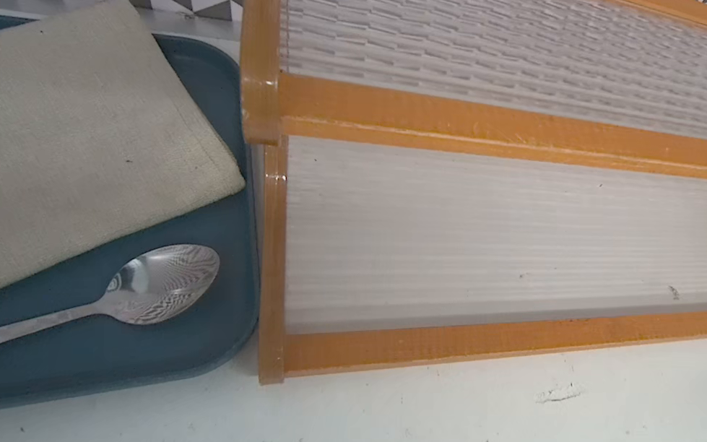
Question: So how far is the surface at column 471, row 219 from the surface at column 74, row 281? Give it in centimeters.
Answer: 22.5

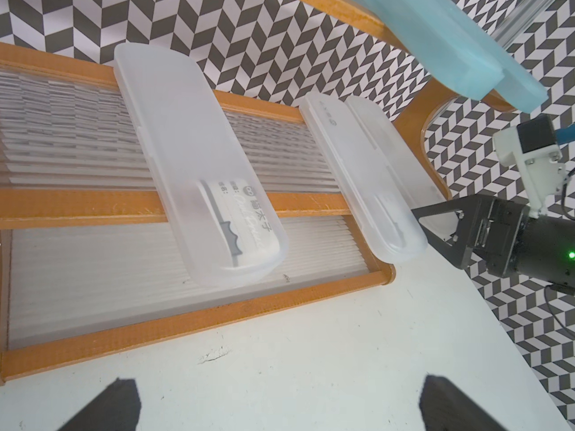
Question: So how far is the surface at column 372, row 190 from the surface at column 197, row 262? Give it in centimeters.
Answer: 21.3

